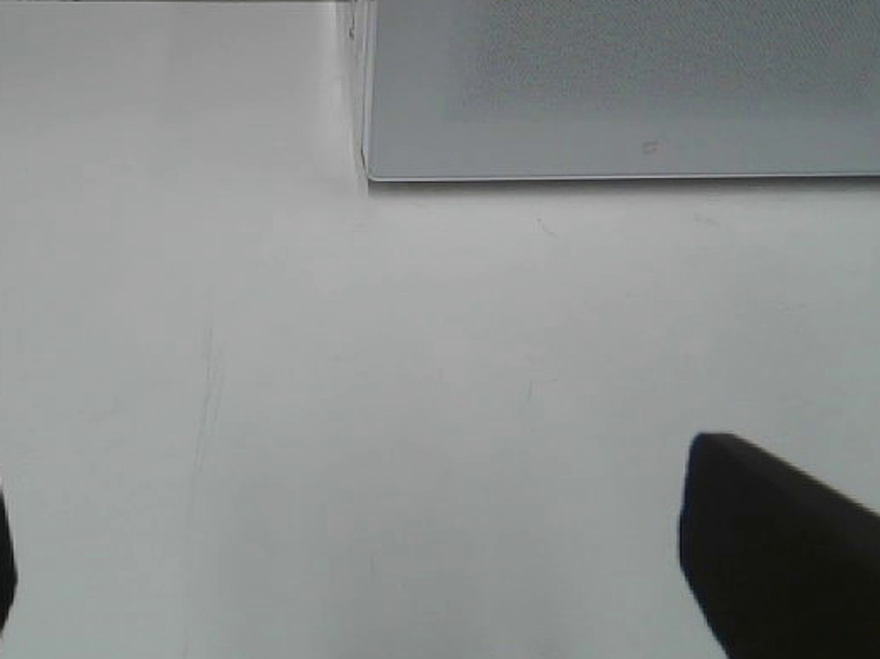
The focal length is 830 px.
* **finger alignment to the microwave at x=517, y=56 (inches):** right: 3.8, up: 1.4
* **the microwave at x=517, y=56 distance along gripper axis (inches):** 14.9
